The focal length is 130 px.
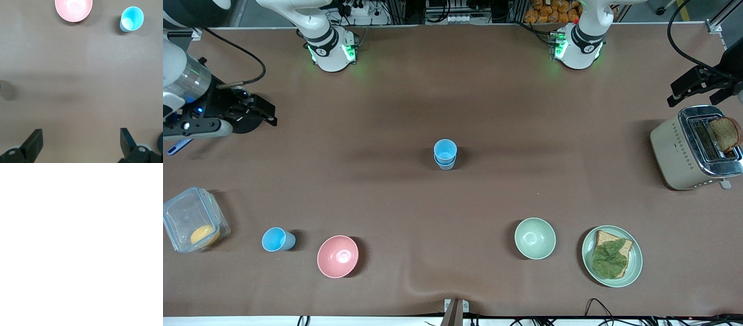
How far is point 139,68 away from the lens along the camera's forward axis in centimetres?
53.0

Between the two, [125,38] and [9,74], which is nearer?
[125,38]

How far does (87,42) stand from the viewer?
53.6 cm

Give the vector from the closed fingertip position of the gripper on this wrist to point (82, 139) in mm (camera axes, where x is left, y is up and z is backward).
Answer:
(-2, -208, -446)

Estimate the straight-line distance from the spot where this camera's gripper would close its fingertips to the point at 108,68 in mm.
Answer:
413

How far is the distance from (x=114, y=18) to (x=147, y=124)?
0.474 meters

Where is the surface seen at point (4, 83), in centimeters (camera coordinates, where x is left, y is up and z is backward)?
(33.7, -0.8, -60.2)

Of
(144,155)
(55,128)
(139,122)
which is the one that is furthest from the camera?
(55,128)

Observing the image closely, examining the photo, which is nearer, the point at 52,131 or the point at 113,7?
the point at 113,7

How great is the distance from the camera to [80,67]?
21.91 inches

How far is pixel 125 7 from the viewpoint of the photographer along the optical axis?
498 mm

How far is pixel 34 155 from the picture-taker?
12.8 centimetres

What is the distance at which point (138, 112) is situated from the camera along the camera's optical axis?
0.562m

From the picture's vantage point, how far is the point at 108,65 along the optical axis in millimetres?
543

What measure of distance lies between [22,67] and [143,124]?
0.589m

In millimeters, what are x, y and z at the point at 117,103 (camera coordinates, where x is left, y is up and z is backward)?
(-156, -94, -565)

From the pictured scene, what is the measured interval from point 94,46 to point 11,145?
1.995ft

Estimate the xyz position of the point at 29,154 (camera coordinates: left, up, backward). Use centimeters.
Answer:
(4.6, -6.5, -12.0)

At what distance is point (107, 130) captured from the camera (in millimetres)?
591

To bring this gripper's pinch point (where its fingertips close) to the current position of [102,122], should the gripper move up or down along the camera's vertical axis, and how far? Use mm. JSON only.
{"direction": "down", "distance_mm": 126}

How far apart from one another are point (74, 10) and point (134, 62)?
31.5cm

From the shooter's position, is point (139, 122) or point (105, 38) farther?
point (139, 122)

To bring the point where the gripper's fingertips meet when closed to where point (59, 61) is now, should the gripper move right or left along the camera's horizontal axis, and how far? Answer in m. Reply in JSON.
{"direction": "left", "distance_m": 0.091}

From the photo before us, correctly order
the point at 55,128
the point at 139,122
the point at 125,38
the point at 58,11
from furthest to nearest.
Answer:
the point at 55,128 > the point at 139,122 > the point at 125,38 > the point at 58,11

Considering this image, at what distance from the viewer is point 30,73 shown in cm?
58.3

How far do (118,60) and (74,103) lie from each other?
26.5cm

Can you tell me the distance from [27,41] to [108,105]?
0.433 meters
